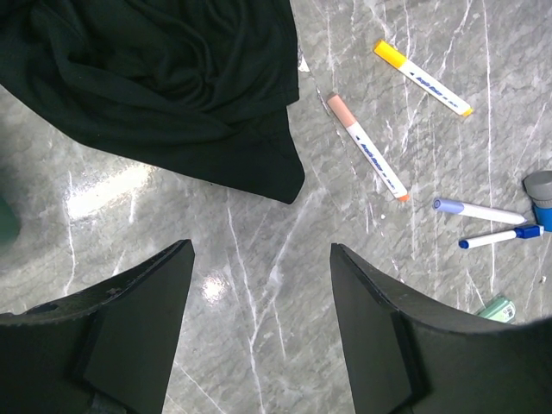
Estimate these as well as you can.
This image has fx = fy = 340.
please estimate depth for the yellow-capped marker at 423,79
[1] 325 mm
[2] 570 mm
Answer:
[1] 325 mm
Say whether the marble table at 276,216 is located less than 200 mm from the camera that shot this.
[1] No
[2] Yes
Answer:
[1] No
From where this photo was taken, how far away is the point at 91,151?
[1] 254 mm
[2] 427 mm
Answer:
[1] 254 mm
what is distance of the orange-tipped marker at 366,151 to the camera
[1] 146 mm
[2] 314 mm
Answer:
[2] 314 mm
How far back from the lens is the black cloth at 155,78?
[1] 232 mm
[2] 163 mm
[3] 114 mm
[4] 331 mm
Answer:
[1] 232 mm
